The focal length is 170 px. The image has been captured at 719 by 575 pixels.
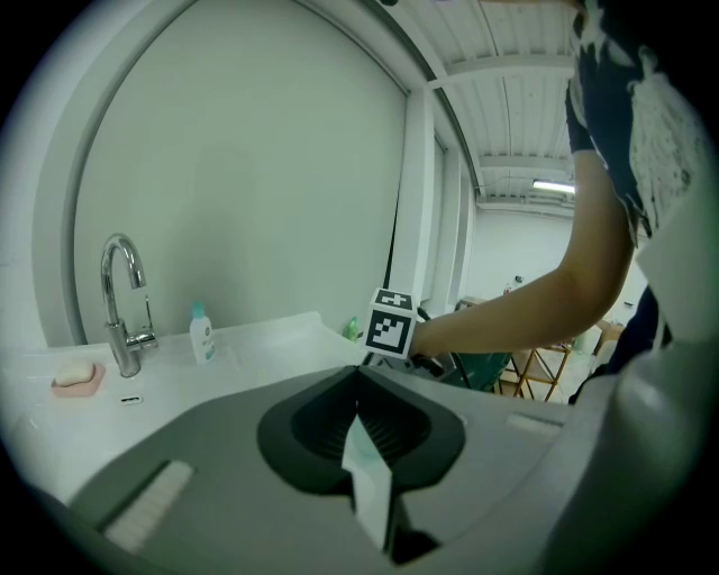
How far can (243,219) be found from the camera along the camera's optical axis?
493 millimetres

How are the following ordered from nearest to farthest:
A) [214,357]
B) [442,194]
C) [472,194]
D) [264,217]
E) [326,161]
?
[214,357], [264,217], [326,161], [442,194], [472,194]

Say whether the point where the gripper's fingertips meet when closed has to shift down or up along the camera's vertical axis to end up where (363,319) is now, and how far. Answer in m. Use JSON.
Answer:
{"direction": "down", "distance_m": 0.177}

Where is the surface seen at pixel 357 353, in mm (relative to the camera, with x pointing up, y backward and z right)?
(-173, -421, 2)

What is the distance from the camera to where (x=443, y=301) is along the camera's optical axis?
2.09 meters

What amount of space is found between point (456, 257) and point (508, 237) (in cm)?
179.6

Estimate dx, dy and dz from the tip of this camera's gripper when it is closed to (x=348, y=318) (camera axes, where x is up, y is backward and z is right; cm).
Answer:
(-14.6, -93.3, -6.0)

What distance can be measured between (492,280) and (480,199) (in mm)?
1831

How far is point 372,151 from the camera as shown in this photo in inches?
34.88

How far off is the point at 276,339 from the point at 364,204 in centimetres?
84.5

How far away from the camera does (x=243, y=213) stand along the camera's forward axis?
489 millimetres

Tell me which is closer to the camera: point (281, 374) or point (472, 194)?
point (281, 374)

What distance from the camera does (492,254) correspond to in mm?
3137

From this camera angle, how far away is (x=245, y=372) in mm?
305

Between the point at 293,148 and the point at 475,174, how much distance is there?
3263mm

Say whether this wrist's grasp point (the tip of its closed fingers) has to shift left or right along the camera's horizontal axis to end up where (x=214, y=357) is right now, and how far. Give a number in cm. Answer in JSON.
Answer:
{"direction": "left", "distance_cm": 32.2}

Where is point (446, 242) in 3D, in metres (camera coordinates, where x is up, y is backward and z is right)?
(0.569, -1.979, 1.139)

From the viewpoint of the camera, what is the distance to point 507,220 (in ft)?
9.47

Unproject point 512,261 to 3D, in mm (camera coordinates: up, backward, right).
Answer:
(552, -2896, 3374)

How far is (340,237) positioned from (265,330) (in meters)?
0.60

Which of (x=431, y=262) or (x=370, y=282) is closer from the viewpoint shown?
(x=370, y=282)

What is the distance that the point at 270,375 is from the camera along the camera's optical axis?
0.32 metres

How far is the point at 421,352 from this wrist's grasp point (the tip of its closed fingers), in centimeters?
14.8

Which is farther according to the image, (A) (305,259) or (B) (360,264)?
(B) (360,264)

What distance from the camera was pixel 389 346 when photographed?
8.43 inches

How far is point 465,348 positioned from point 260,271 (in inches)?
25.59

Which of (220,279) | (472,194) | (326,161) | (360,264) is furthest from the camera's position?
(472,194)
